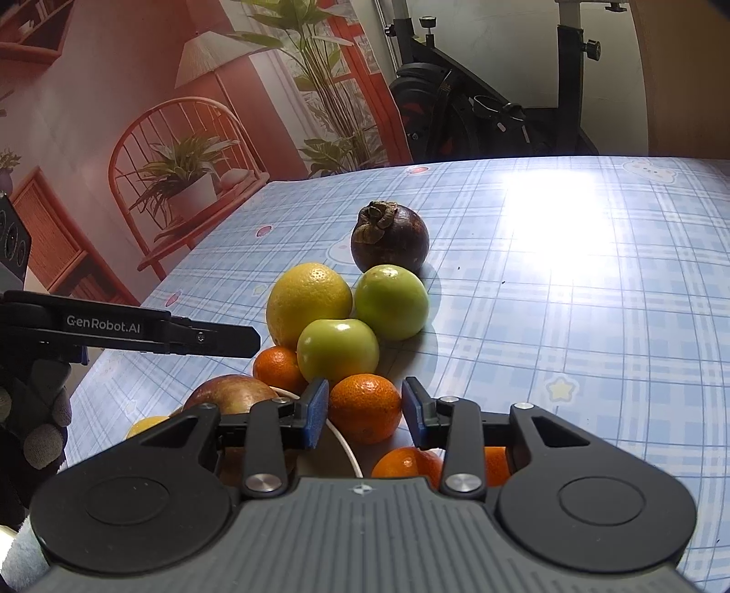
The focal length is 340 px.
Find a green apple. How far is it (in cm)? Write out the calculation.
Pixel: (333, 349)
Endpoints: (297, 354), (378, 352)
Apparent size = sqrt((378 - 297)^2 + (354 - 352)^2) = 81 px
True size ≈ 4.6 cm
Distance = focal length * true size / apparent size = 340 * 4.6 / 81 = 19.3 cm
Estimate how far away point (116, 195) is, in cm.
70.3
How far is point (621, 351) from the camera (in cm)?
14.6
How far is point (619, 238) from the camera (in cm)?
20.0
